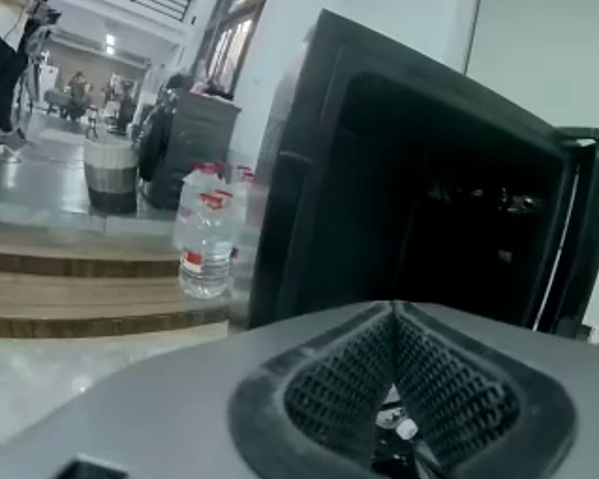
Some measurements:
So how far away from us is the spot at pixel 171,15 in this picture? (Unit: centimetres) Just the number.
563.5
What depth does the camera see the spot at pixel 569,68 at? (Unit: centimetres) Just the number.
79.1
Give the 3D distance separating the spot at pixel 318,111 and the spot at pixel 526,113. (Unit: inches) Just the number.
9.7
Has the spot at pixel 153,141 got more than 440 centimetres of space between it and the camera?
nope
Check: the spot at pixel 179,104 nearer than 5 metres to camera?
yep
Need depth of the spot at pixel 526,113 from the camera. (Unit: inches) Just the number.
9.0
